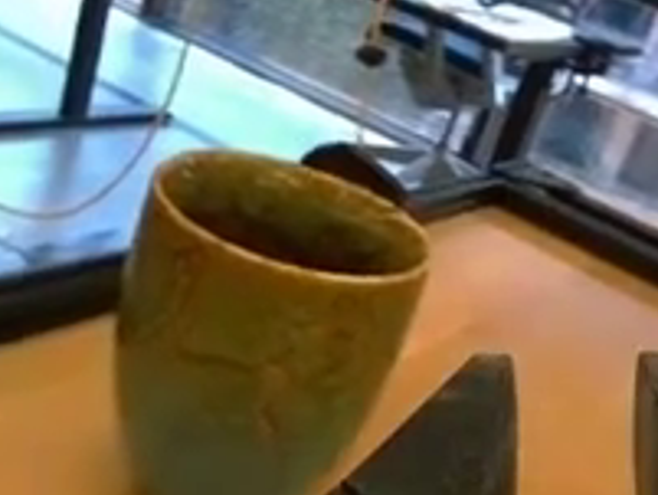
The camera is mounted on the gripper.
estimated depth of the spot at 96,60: 358.6 centimetres
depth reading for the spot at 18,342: 47.5 centimetres
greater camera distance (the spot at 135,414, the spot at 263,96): The spot at 263,96
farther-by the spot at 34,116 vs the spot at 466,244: 271.6 centimetres
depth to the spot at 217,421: 35.7 centimetres
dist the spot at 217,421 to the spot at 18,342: 15.4 centimetres
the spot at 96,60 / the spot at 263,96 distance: 78.4 centimetres
